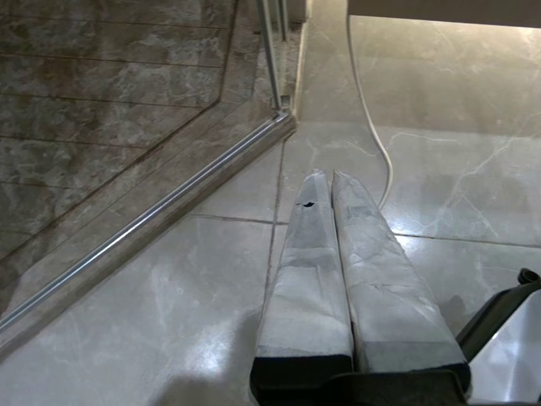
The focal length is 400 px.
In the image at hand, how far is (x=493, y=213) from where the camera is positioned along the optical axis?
24.23 inches

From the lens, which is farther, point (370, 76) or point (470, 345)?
point (370, 76)

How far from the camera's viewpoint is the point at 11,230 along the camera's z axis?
649 millimetres

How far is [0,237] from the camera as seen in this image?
64.8 centimetres

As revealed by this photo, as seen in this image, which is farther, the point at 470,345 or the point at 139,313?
the point at 139,313

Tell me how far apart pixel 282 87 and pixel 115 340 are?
0.48 meters

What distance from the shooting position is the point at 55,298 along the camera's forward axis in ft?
1.96

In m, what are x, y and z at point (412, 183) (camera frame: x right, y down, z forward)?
(0.234, -0.032, 0.639)

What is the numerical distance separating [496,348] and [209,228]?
0.43 metres

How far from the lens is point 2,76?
72.6 cm

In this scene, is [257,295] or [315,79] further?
[315,79]

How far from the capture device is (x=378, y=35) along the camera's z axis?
2.338 feet

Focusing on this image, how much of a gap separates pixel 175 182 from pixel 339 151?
0.27 m

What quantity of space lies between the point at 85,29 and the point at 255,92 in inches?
13.63

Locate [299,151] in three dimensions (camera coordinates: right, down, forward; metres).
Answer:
(0.049, -0.086, 0.669)

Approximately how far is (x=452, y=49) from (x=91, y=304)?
74.7 centimetres

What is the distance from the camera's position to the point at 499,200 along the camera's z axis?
620mm

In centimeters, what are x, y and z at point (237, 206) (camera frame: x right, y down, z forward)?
(-5.4, 0.7, 65.1)

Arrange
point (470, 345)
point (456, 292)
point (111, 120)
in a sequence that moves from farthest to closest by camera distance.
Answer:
1. point (111, 120)
2. point (456, 292)
3. point (470, 345)

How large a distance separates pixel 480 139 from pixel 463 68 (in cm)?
13.7

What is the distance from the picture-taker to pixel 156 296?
24.50 inches

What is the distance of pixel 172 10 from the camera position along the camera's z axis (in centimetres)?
74.0

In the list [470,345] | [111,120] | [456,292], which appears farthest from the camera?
[111,120]
